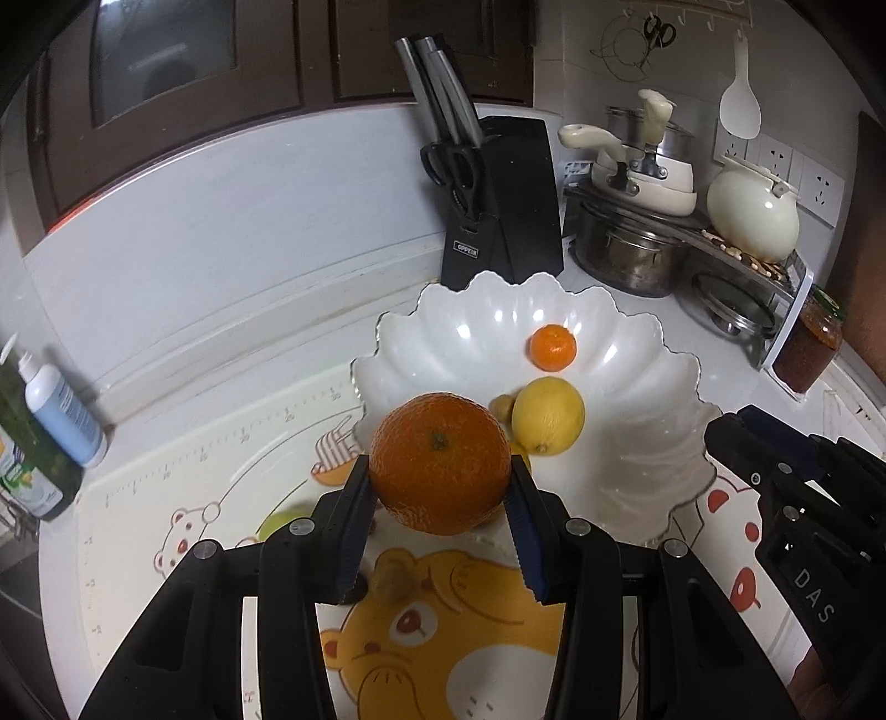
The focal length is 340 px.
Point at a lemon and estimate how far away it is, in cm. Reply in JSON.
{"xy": [549, 409], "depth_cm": 22.5}
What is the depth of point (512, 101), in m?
0.437
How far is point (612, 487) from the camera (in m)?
0.224
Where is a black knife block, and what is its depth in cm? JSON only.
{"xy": [515, 238], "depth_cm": 36.9}
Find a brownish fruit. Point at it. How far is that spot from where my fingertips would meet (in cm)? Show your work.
Where the fingertips would meet: pixel (438, 464), depth: about 13.1 cm
Brownish fruit: pixel (438, 453), depth: about 9.3 cm
Forward = object depth - fingertip depth = 9.3 - 13.1 = -3.8 cm
Right of the fingertips: about 0.0 cm
Down from the fingertips: about -1.3 cm
Distance = sqrt(forward^2 + right^2 + down^2) = sqrt((-3.8)^2 + 0.0^2 + (-1.3)^2) = 4.0 cm
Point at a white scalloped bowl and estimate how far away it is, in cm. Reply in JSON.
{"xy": [635, 463], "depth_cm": 23.5}
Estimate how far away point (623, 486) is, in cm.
22.2
